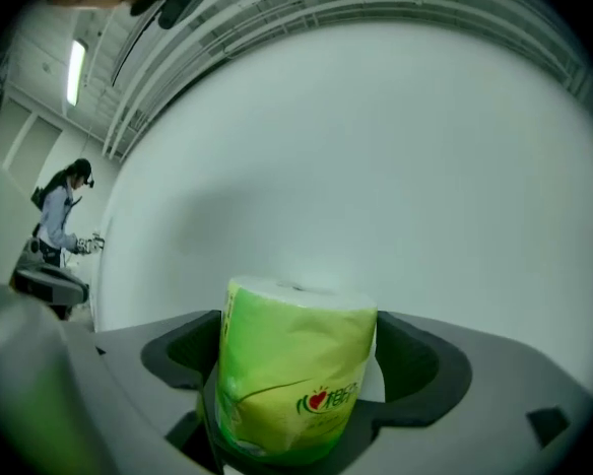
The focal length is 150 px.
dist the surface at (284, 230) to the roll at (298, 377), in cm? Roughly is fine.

14cm.

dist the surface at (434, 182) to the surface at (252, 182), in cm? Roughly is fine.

22cm.

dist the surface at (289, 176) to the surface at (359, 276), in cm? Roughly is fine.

14cm.

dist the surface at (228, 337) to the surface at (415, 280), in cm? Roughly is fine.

15cm.

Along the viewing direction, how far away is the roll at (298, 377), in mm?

48mm.

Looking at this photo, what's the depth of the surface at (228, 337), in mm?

56mm.

